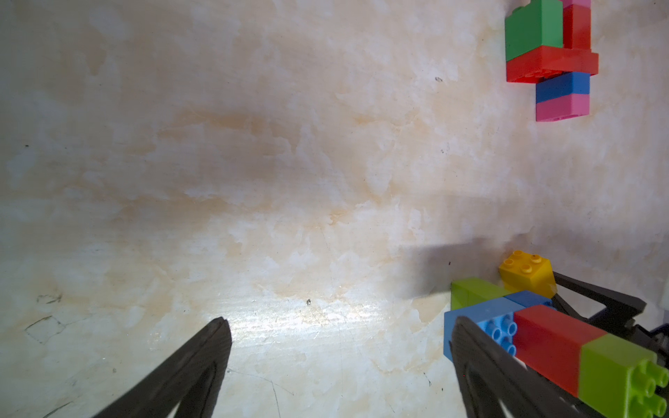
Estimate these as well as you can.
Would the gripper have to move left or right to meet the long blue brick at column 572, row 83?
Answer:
Right for the long blue brick at column 572, row 83.
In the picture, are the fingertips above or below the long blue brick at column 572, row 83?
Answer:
The fingertips appear below the long blue brick at column 572, row 83 in the picture.
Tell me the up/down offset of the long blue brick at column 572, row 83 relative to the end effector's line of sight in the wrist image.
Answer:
Just 8.1 cm up.
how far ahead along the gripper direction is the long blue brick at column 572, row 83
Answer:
Looks like 18.9 cm.
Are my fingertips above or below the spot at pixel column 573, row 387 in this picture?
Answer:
In the picture, the fingertips are above the spot at pixel column 573, row 387.
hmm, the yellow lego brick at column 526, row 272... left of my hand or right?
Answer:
My answer: right.
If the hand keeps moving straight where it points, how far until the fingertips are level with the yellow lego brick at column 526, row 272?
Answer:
About 11.3 cm, forward only.
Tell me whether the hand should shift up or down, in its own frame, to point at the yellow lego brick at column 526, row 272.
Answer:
Move the gripper down.
